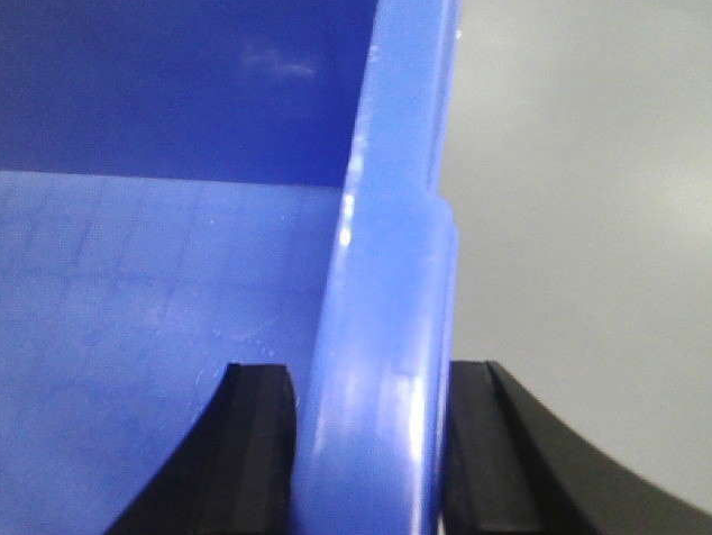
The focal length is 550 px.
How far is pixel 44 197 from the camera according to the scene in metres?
0.329

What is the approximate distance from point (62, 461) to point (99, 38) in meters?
0.193

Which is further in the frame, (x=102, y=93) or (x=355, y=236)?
(x=102, y=93)

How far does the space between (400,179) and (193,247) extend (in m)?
0.223

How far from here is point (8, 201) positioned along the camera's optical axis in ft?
1.059

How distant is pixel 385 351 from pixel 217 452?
31 millimetres

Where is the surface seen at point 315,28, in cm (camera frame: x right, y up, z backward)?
(-1.6, 9.3, -21.3)

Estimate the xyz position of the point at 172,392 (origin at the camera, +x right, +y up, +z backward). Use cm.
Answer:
(-9.1, -6.2, -28.0)

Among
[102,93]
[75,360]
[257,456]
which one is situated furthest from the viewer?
[75,360]

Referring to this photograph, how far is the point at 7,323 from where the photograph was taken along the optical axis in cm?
29.3

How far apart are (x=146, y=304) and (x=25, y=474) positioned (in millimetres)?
105

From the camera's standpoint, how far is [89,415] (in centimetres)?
25.7

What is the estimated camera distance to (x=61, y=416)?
261 millimetres

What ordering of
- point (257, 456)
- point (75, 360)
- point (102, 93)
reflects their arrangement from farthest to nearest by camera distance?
point (75, 360), point (102, 93), point (257, 456)

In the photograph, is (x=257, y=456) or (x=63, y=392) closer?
(x=257, y=456)

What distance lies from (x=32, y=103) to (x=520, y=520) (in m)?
0.284

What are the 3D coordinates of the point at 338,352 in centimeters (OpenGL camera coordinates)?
(-0.3, -1.4, -9.5)

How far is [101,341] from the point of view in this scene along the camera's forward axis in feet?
0.892

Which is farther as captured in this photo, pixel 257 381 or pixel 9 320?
pixel 9 320

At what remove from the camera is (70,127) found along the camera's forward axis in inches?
10.01

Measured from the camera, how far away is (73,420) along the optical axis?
258 millimetres

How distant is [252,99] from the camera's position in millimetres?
213

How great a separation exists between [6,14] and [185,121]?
8.4 centimetres
